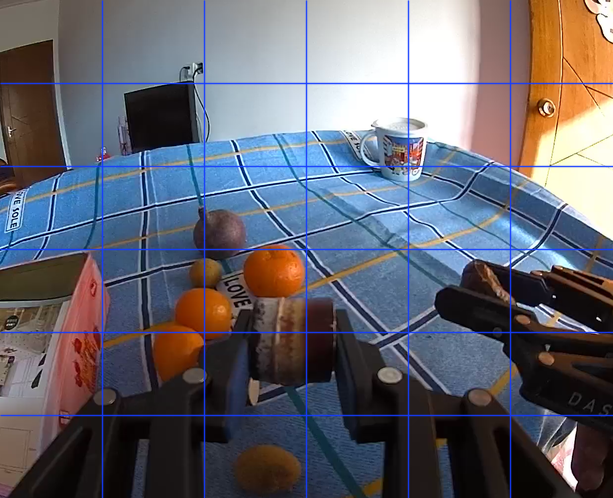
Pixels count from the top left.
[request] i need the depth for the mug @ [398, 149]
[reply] ~46.0 centimetres
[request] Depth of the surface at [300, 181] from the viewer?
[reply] ~46.3 centimetres
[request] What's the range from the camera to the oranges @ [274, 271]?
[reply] ~22.0 centimetres
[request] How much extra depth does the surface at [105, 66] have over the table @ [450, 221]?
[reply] ~157.3 centimetres
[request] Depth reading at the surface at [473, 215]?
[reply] ~37.7 centimetres
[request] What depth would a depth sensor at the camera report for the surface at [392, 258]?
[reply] ~28.0 centimetres
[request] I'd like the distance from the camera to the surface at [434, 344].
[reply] ~19.2 centimetres
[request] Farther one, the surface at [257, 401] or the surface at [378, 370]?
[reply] The surface at [257, 401]
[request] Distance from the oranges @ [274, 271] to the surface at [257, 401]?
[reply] ~9.6 centimetres
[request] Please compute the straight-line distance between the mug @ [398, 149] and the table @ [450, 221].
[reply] ~16.3 centimetres
